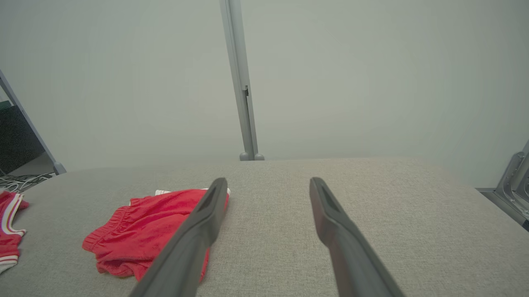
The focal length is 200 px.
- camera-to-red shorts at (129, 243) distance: 9.7 in
